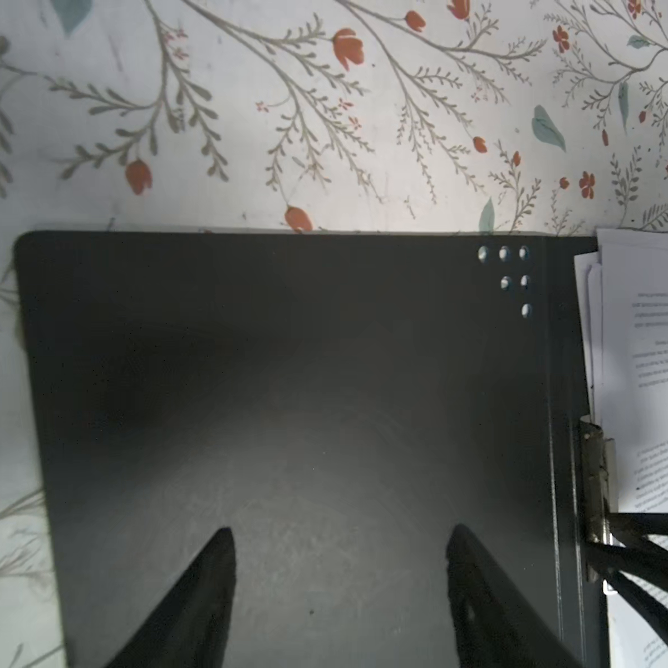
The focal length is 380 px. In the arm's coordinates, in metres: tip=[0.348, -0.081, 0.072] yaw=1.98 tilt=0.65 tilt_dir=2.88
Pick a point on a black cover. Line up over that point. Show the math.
Black cover: pixel (319, 393)
Going straight down, the gripper lands at: (272, 478)
Error right in the image ~ 0.020 m
Error up in the image ~ 0.031 m
Image right, in the arm's axes = (cos(yaw), sin(yaw)) = (cos(1.98), sin(1.98)) = (-0.398, 0.917)
Image up, in the arm's axes = (-sin(yaw), cos(yaw)) = (-0.917, -0.398)
Move = error right * image right + error up * image up = 0.020 * (-0.398, 0.917) + 0.031 * (-0.917, -0.398) = (-0.036, 0.006) m
Target = tip + move = (0.348, -0.081) + (-0.036, 0.006) = (0.312, -0.075) m
Distance to move = sqrt((-0.036)**2 + 0.006**2) = 0.036 m
Lined up before the move (within 0.02 m)? 0.036 >= 0.02, so no
